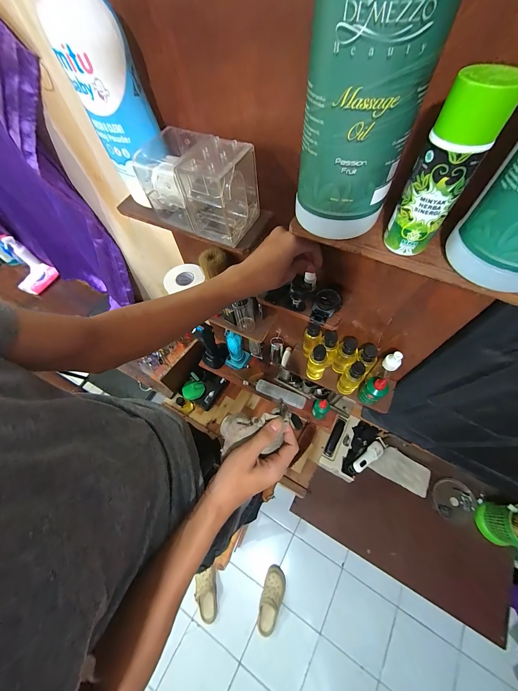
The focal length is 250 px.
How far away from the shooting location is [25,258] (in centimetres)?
123.1

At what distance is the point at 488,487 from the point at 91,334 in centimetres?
117.2

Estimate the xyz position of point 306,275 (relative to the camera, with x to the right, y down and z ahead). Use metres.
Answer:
(0.076, -0.112, 0.406)

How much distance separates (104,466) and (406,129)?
39.0 cm

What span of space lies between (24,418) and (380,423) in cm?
79.1

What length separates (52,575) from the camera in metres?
0.170

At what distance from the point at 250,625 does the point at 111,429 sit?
5.348 ft

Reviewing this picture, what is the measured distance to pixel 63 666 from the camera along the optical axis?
158 mm

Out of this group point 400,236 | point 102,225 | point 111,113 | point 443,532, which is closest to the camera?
point 400,236

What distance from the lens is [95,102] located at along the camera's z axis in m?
0.282

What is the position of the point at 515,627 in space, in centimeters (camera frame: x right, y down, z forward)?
(122.9, 135.2, 120.8)

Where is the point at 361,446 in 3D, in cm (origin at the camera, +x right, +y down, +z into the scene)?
(37.5, 37.0, 92.1)

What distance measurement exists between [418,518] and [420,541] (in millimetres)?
68

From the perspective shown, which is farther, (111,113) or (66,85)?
(66,85)

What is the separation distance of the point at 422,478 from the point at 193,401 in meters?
0.844

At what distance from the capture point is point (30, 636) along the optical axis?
15.0cm

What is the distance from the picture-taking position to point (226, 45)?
0.783ft

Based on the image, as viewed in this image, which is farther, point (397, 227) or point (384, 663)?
point (384, 663)

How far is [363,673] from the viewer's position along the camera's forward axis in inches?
46.58

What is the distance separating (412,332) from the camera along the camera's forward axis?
43.1cm

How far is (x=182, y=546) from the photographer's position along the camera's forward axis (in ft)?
0.934

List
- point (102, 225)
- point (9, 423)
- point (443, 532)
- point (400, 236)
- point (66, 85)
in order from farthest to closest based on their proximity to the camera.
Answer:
point (443, 532) > point (102, 225) > point (66, 85) > point (400, 236) > point (9, 423)

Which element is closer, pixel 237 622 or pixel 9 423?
pixel 9 423
